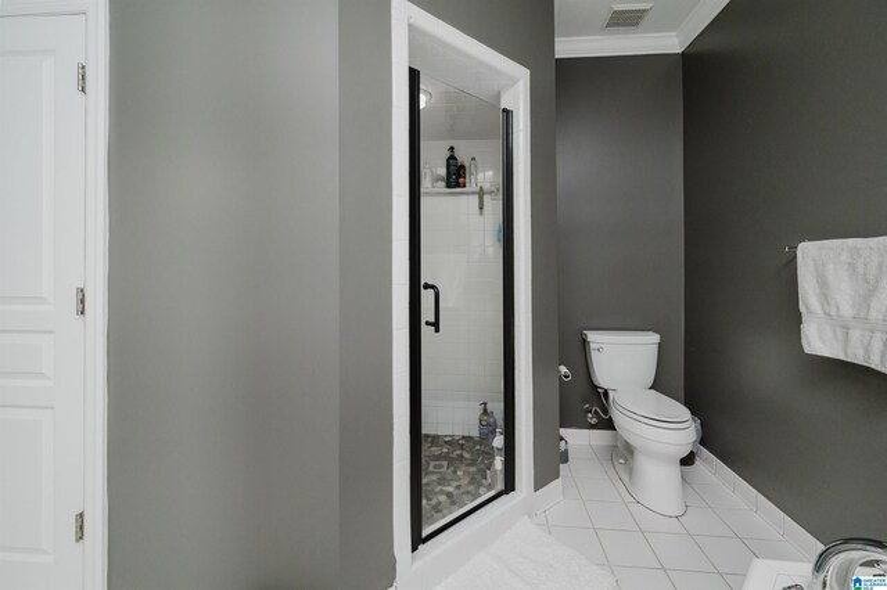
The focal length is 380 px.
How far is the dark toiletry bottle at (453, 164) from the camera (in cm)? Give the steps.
Opposite edges: (452, 145), (452, 188)
Real size ≈ 24.2 cm
Size in pixels = 188 - 145 = 43 px
Distance = focal length × real size / size in pixels = 380 × 24.2 / 43 = 213.9 cm
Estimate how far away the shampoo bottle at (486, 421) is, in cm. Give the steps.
Opposite edges: (487, 402), (487, 439)
Real size ≈ 20.6 cm
Size in pixels = 439 - 402 = 37 px
Distance = focal length × real size / size in pixels = 380 × 20.6 / 37 = 211.6 cm
